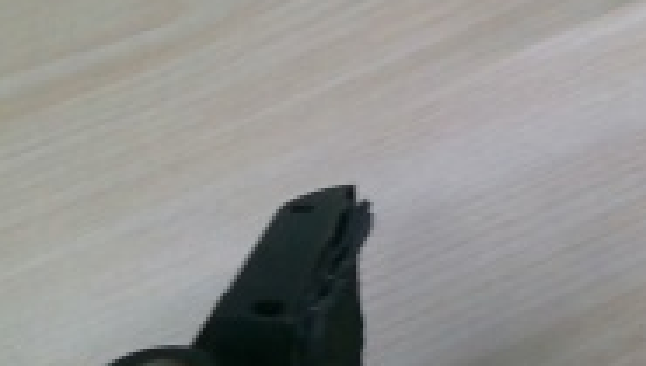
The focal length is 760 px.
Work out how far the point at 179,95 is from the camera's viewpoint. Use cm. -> Somewhere near 17.6 cm.
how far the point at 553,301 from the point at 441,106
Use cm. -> 5.0 cm or so.
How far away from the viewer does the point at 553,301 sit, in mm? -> About 142 mm.
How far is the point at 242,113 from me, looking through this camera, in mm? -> Maybe 172 mm.
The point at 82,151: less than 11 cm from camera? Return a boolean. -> False
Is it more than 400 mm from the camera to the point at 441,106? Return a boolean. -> False
